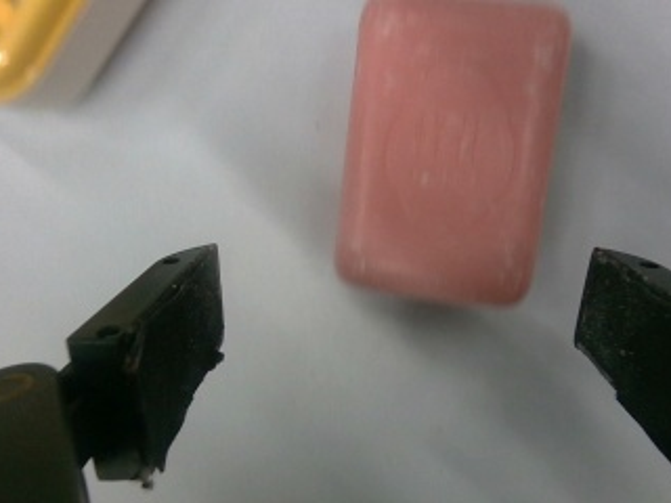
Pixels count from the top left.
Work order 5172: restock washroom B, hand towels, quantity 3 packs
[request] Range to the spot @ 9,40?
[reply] The picture puts the spot @ 9,40 at a depth of 11.5cm.
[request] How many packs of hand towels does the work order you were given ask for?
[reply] The work order asks for 3 packs of hand towels.
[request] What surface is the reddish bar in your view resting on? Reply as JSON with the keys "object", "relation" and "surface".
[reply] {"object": "reddish bar", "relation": "on", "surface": "white surface"}
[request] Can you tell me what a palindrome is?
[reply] A palindrome is a word or phrase that reads the same forwards and backwards, such as 'level'.
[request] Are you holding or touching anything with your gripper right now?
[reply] No, my gripper's jaws are open and aren't holding or touching any object.
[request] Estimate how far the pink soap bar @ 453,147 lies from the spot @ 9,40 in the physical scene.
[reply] Measured point to point, the spot @ 9,40 and the pink soap bar @ 453,147 are 11.3cm apart.
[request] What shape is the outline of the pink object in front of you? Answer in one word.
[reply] Rectangular
